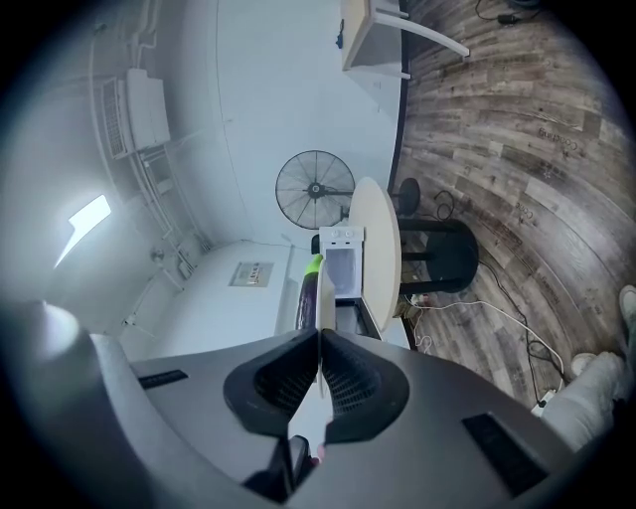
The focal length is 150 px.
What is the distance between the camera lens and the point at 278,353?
0.231 ft

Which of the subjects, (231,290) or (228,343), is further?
(231,290)

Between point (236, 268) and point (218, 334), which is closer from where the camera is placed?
point (218, 334)

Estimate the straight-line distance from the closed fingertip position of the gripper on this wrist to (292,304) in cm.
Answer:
176.8

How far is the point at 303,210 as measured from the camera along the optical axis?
1.513 meters

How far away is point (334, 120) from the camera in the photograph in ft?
4.376

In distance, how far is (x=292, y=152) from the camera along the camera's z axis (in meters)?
1.568

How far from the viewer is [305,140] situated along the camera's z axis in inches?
58.30

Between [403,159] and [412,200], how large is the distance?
1.854 feet

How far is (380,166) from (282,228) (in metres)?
1.635

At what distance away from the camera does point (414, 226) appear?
0.878m

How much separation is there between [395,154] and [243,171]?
194.7 centimetres

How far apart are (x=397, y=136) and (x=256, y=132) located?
168.1cm

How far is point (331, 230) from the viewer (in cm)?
80.8

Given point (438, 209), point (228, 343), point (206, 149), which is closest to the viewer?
point (438, 209)

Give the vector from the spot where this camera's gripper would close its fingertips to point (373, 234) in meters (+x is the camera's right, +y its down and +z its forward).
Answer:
(0.259, -0.167, 0.608)

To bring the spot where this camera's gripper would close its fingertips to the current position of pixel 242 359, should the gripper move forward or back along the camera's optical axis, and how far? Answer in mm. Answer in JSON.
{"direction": "back", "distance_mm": 46}

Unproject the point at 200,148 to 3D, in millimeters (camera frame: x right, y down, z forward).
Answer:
(-1626, -1451, 1408)

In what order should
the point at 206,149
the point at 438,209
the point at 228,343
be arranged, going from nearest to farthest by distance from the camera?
1. the point at 438,209
2. the point at 228,343
3. the point at 206,149

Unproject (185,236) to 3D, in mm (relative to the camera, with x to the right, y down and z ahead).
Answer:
(-2129, -330, 1848)

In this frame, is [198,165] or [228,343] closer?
[228,343]

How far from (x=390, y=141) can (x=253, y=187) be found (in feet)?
6.066

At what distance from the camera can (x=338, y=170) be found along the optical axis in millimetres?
1353

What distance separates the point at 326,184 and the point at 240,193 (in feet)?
4.237

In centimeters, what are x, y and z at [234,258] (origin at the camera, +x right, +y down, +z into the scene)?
(-138.0, 2.7, 215.3)

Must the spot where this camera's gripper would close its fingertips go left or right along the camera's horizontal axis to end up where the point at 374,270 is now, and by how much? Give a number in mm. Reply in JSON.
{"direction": "right", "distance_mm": 261}

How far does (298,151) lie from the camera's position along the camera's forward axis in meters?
1.564
